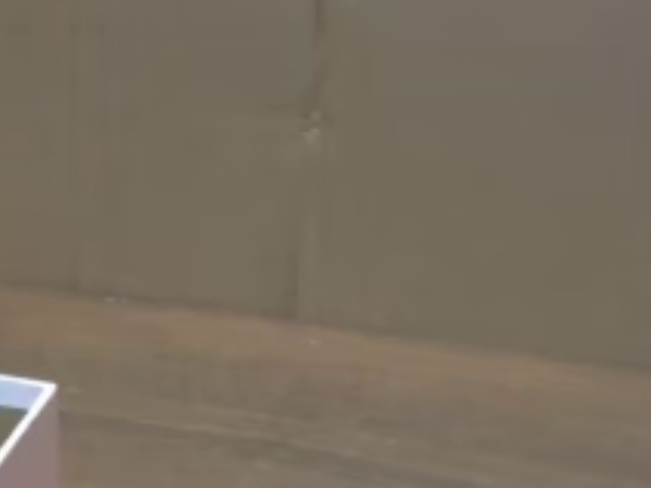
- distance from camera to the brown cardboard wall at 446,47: 0.572m
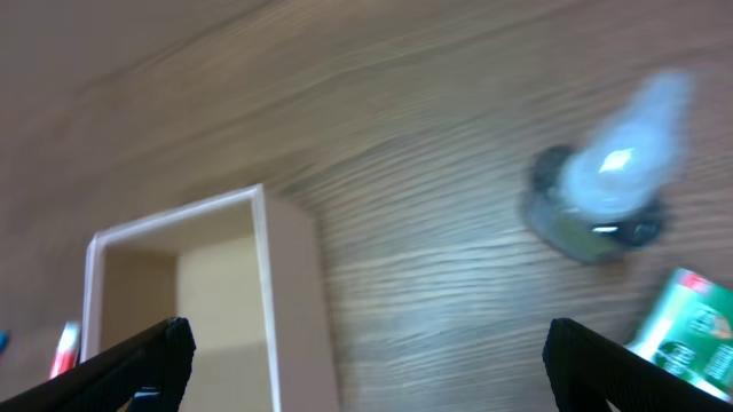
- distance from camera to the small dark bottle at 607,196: 0.309m
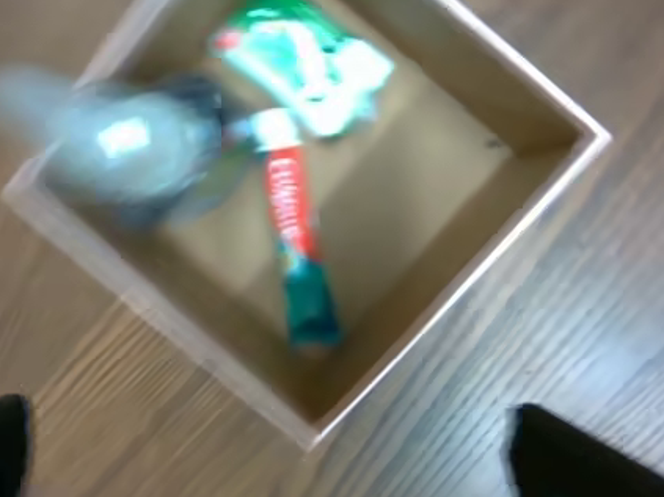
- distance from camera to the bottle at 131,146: 0.160m
